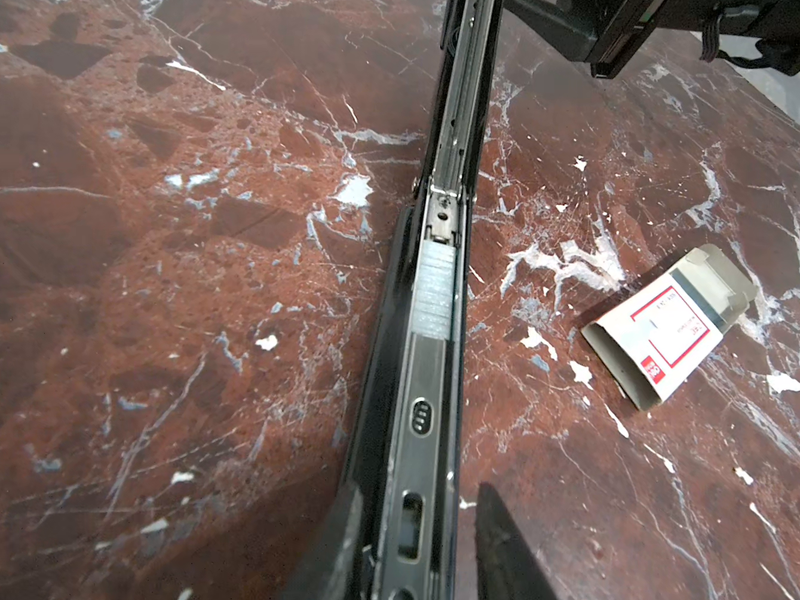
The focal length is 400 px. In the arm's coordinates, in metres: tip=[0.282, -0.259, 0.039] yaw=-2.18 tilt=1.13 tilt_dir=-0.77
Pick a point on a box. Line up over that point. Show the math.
Box: at (665, 328)
Spot straight below the gripper: (381, 529)
Gap right in the image: about 0.130 m
Gap up in the image: about 0.079 m
Image right, in the arm's axes = (cos(yaw), sin(yaw)) = (cos(-2.18), sin(-2.18)) = (-0.572, -0.820)
Image up, in the arm's axes = (-sin(yaw), cos(yaw)) = (0.820, -0.572)
Move = gap right * image right + gap up * image up = 0.130 * (-0.572, -0.820) + 0.079 * (0.820, -0.572) = (-0.010, -0.152) m
Target = tip + move = (0.282, -0.259) + (-0.010, -0.152) = (0.272, -0.411) m
Length of the move = sqrt((-0.010)^2 + (-0.152)^2) = 0.152 m
Lined up to begin with (within 0.02 m)? 0.152 >= 0.02, so no
